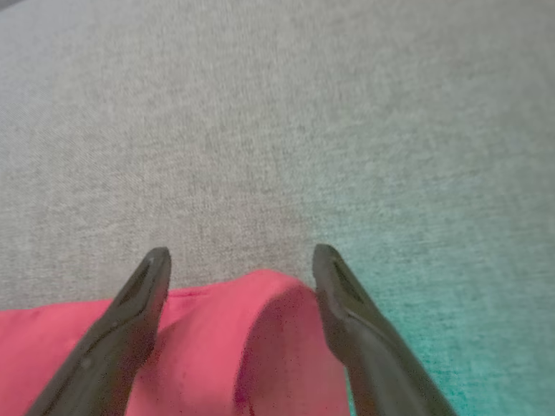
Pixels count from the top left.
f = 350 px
The distance from the camera to pixel (490, 32) is 5.4 inches.
Taking depth into account, pixel (490, 32) and pixel (41, 332) are 7.7 inches apart.
Seen from the camera, pixel (501, 123) lies at a depth of 4.9 inches.
Straight-line distance, pixel (329, 266) to pixel (244, 70): 3.7 inches.
Comparing pixel (244, 70) and pixel (329, 266), the more distant object is pixel (244, 70).
